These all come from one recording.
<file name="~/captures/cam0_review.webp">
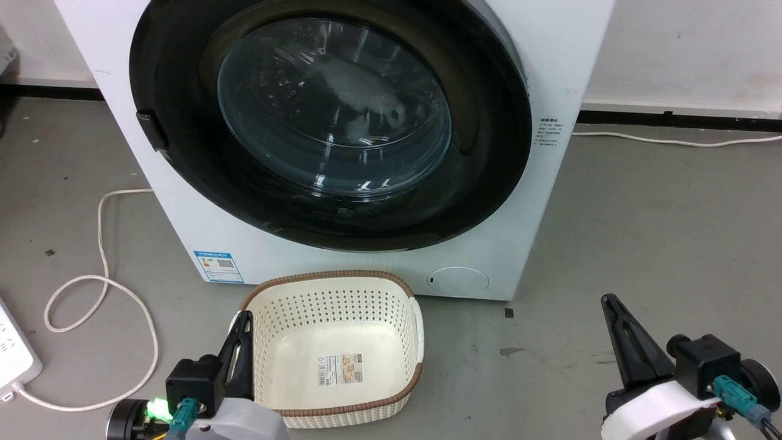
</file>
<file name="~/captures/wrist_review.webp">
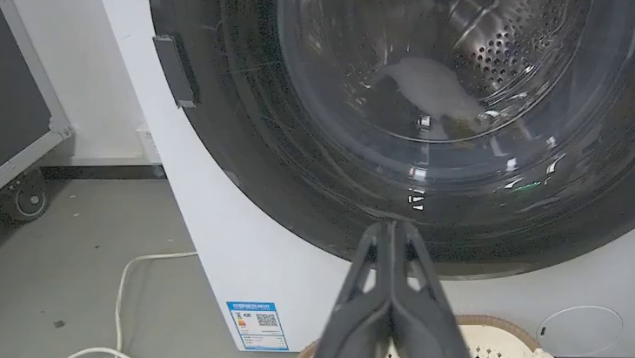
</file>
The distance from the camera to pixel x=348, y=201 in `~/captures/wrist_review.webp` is 42.8 cm.
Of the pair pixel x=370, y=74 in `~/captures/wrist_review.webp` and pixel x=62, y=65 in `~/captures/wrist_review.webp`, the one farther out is pixel x=62, y=65 in `~/captures/wrist_review.webp`.
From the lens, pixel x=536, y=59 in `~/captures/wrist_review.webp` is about 37.8 cm away.
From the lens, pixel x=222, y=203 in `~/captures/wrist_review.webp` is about 50.0 cm away.
